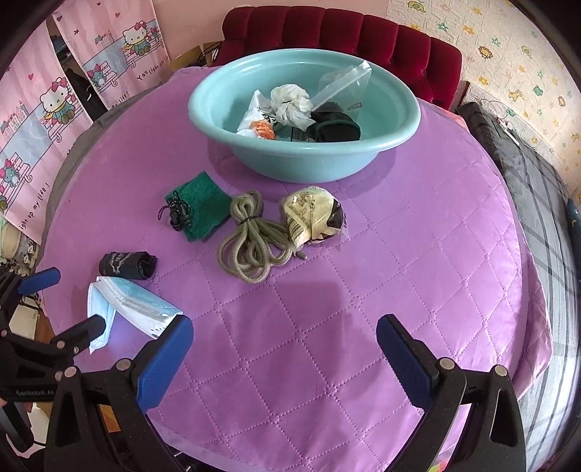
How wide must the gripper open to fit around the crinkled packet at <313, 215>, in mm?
53 millimeters.
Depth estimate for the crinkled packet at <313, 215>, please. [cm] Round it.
19 centimeters.
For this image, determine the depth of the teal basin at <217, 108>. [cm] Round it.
24 centimeters.
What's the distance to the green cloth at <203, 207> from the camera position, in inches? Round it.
9 inches.
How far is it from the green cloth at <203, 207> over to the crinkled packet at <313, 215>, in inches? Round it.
5 inches.
